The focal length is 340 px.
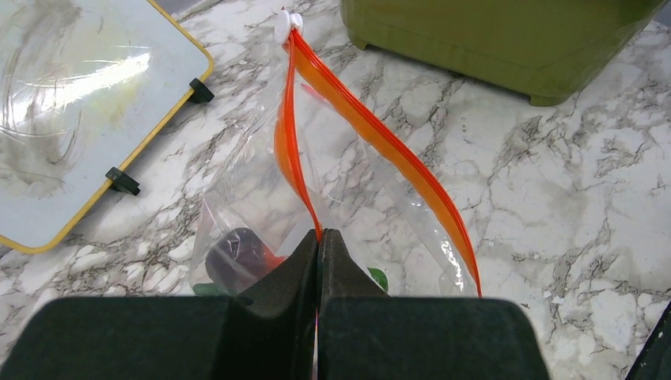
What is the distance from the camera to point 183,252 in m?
0.353

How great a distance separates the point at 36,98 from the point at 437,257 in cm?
43.0

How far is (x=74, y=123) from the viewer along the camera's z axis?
0.352m

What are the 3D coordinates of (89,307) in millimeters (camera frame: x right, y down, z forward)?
(-24, 11, 33)

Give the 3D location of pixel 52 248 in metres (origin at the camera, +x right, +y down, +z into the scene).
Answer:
(-0.301, 0.058, 0.357)

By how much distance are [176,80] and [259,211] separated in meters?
0.198

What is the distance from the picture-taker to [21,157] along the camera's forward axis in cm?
32.6

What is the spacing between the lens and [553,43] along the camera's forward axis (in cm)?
35.8

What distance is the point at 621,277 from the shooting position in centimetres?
33.4

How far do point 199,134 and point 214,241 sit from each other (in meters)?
0.152

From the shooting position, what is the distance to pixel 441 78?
46.9cm

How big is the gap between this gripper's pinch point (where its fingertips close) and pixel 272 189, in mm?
247

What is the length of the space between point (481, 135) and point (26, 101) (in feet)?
1.607

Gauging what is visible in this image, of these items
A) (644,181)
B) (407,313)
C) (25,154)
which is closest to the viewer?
(407,313)

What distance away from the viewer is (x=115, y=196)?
0.387 metres

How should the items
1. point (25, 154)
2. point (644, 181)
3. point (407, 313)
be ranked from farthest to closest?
1. point (644, 181)
2. point (25, 154)
3. point (407, 313)

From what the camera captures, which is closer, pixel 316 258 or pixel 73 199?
pixel 316 258

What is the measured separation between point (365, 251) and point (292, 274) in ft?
0.868

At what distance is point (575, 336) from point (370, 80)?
370 millimetres

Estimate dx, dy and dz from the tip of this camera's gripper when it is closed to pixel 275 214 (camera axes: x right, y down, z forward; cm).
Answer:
(-6.1, 0.3, 22.4)

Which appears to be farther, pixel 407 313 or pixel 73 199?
pixel 73 199

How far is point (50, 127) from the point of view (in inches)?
13.40

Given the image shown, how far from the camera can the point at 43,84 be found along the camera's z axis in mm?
340

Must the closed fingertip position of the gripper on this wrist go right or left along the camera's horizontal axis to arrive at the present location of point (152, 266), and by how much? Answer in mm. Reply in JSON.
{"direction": "left", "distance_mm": 182}

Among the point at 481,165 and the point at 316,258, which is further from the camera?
the point at 481,165

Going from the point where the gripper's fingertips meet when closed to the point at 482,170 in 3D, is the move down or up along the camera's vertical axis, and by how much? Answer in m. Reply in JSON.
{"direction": "up", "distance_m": 0.046}

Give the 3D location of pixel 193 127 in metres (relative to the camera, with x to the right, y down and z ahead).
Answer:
(-0.184, -0.084, 0.434)
